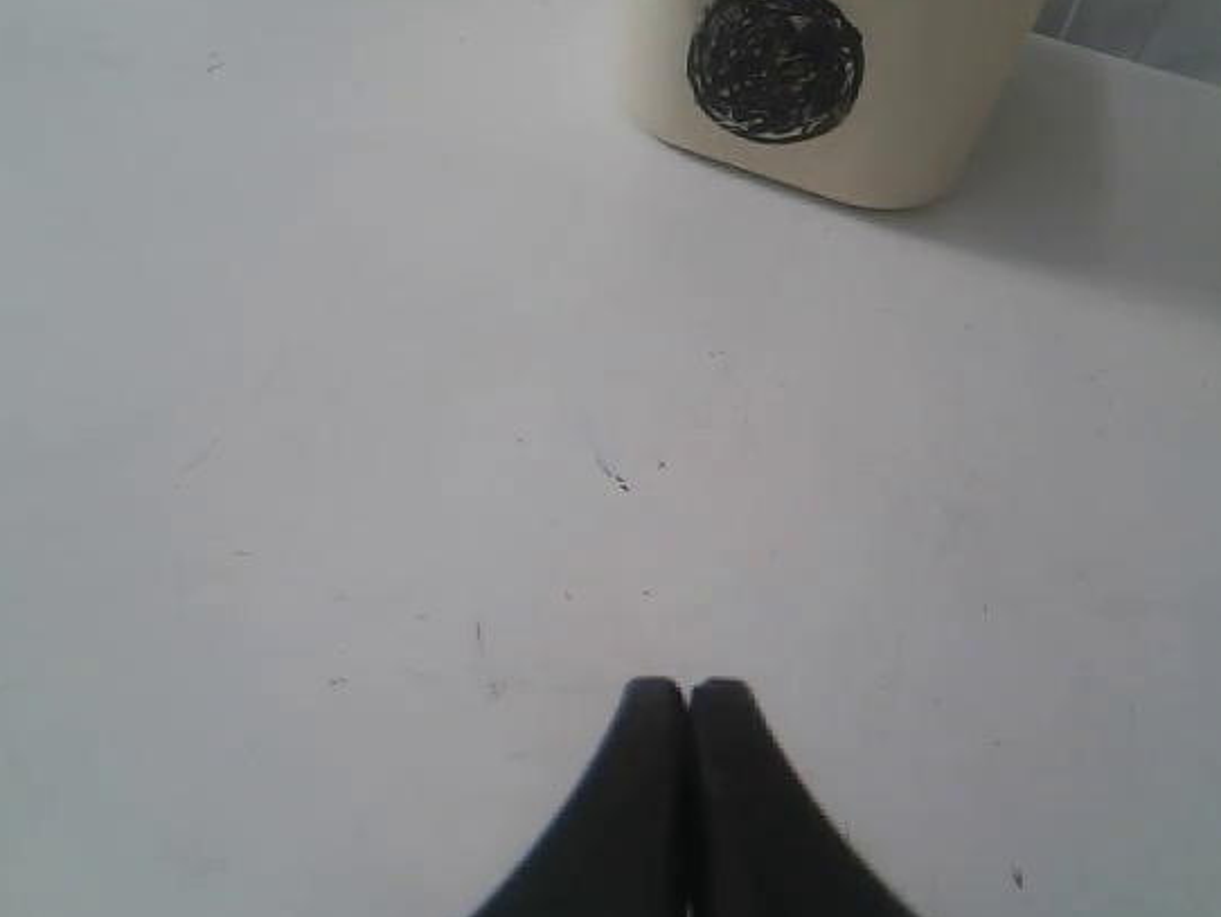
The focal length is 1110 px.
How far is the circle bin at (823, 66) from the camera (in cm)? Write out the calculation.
Physical size ≈ 15.1 cm
Edges: (622, 91), (999, 91)
Size in the image = 999 - 622 = 377 px
Distance = focal length · physical size / size in the image = 1110 · 15.1 / 377 = 44.5 cm
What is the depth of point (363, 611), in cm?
27.2
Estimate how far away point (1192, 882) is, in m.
0.268
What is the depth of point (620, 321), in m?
0.381
